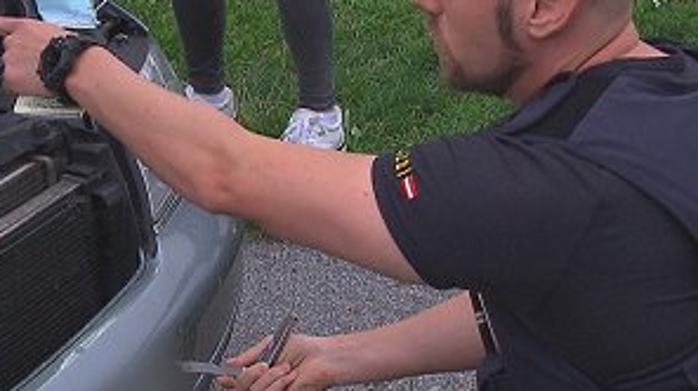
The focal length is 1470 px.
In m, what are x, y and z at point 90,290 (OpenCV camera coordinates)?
(-0.44, 0.16, 2.51)

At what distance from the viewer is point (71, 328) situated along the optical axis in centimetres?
246

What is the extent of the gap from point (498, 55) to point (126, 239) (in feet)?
2.95

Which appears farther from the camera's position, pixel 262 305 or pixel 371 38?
pixel 371 38

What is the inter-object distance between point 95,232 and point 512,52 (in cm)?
92

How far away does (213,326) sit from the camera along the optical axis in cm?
266

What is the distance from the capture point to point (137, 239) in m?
2.56

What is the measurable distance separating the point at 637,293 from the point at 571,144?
19 centimetres

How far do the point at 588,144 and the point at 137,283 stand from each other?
1.01 meters

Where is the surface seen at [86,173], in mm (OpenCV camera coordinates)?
(-447, -38, 2492)

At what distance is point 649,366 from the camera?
178 centimetres

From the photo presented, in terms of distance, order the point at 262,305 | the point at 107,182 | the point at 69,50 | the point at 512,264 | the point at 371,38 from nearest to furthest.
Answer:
the point at 512,264, the point at 69,50, the point at 107,182, the point at 262,305, the point at 371,38

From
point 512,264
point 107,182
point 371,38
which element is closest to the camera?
point 512,264

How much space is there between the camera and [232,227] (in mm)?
2770

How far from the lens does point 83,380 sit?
225 cm

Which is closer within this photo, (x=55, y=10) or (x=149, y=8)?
(x=55, y=10)

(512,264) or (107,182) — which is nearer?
(512,264)

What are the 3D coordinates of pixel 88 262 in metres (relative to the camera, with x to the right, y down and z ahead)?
(-0.45, 0.11, 2.50)

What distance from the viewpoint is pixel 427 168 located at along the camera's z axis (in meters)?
1.76

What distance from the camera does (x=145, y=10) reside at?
5337mm

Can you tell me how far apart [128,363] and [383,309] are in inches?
55.2

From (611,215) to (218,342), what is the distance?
3.88 ft

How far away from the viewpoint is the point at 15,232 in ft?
7.61
